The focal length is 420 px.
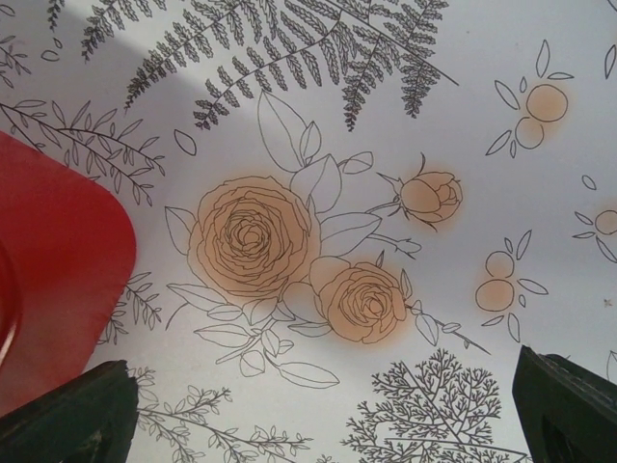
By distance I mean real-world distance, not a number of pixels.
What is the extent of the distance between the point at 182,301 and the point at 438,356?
3.38 inches

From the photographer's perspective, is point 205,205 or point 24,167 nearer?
point 24,167

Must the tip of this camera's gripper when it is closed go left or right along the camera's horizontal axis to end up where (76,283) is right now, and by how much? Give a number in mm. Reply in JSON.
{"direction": "left", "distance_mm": 61}

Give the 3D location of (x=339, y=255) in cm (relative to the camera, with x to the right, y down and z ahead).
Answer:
(1.0, 0.8, 13.1)

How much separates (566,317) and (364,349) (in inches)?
2.65

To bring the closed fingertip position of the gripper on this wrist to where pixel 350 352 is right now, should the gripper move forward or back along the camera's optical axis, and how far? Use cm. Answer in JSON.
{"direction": "forward", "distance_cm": 4.1}

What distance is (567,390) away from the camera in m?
0.077

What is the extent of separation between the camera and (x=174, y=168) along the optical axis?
0.129 metres

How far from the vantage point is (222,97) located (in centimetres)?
12.5

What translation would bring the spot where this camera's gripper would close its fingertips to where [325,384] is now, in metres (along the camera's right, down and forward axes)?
(0.000, 0.016, 0.043)

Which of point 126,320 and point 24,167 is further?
point 126,320

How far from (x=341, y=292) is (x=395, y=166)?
0.043m

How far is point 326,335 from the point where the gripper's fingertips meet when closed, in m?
0.040

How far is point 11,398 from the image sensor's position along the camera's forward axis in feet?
0.311

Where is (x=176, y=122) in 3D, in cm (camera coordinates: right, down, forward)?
(-4.0, -3.3, 12.7)

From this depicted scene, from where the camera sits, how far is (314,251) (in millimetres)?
131

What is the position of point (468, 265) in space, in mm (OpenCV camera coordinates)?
(51, 11, 131)

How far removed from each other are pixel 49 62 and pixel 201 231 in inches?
2.63

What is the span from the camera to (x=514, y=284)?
0.131m

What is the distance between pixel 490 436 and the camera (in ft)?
0.455

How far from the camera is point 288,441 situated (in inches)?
5.55

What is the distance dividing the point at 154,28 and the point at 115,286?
77 millimetres

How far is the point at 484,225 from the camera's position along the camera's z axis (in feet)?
0.422
